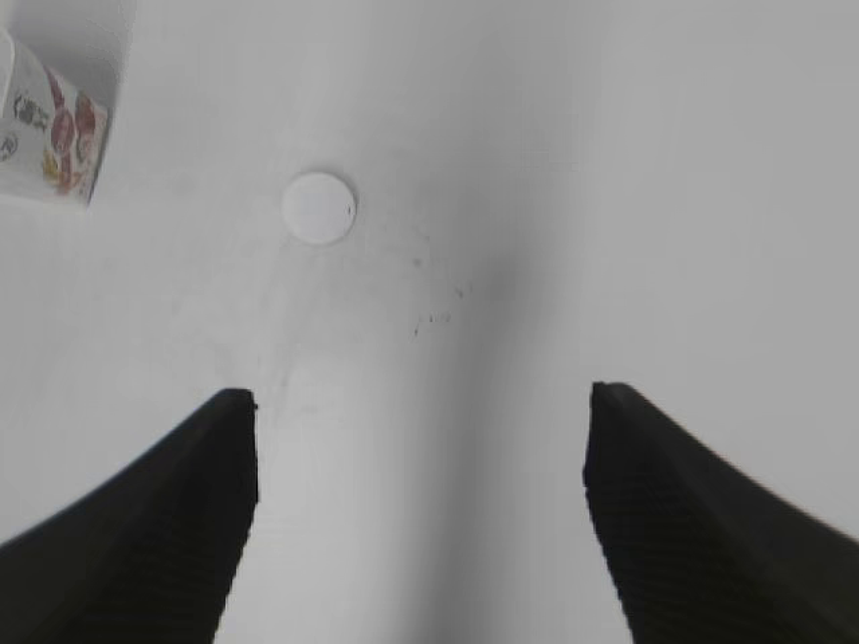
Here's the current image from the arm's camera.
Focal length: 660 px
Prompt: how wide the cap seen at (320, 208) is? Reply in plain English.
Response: Looks like 0.041 meters.

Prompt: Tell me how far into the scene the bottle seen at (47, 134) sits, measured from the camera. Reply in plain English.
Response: Depth: 0.280 meters.

